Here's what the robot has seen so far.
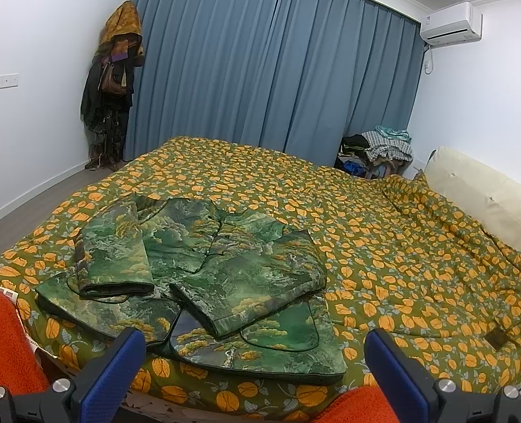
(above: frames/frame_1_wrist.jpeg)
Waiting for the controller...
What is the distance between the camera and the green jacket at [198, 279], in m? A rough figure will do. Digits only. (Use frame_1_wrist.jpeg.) 0.48
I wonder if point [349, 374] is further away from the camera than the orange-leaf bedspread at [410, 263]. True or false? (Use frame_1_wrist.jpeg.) False.
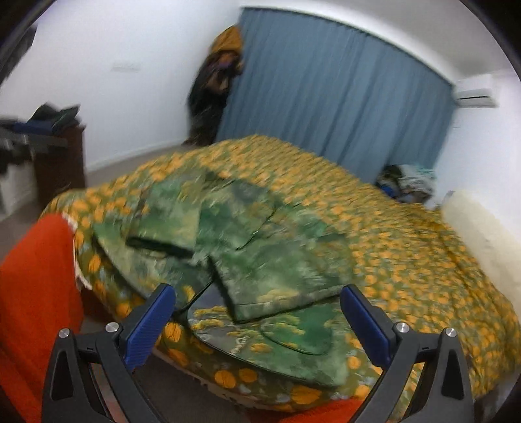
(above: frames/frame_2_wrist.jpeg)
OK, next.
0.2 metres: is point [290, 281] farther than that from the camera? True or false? True.
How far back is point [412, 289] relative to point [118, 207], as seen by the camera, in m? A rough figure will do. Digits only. 0.10
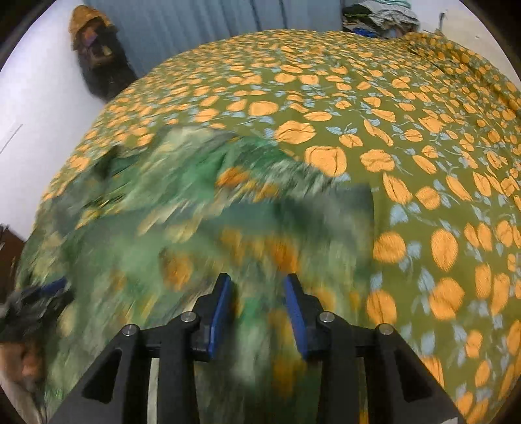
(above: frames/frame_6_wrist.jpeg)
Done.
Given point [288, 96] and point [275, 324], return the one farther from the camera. point [288, 96]
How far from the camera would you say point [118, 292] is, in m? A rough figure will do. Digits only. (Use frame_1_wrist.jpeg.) 0.41
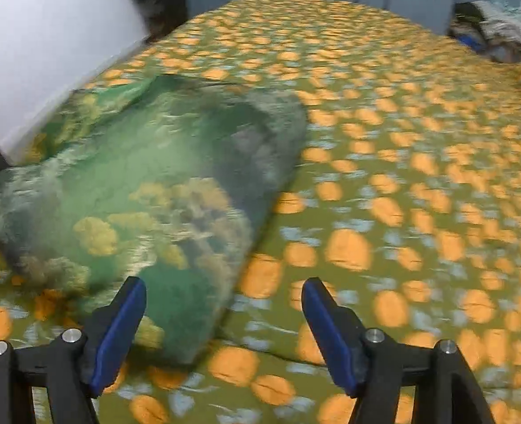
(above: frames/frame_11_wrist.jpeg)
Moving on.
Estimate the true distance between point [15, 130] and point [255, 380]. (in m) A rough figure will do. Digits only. 1.96
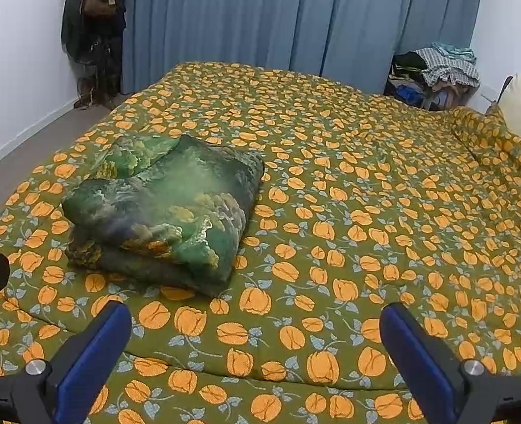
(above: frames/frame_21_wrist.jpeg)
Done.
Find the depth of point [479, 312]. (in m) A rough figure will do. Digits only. 0.46
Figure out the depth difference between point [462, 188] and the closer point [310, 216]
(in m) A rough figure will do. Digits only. 0.25
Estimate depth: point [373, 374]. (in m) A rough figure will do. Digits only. 0.36
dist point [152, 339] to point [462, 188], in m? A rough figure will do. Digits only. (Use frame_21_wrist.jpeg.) 1.03
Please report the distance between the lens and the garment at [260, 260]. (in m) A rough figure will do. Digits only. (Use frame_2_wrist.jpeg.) 0.41
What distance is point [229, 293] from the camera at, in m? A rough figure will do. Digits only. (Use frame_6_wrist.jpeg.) 0.10
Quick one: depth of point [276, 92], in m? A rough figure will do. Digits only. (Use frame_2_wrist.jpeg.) 2.21
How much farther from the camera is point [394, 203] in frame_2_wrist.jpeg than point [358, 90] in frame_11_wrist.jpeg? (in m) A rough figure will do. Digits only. 1.05
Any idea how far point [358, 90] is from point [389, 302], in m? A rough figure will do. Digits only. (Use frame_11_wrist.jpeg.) 0.43
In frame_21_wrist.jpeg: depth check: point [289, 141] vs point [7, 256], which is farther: point [289, 141]
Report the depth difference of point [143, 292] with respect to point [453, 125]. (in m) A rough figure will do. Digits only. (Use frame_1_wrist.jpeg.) -1.30
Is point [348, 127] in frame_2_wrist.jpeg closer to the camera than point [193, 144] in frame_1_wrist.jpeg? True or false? False.
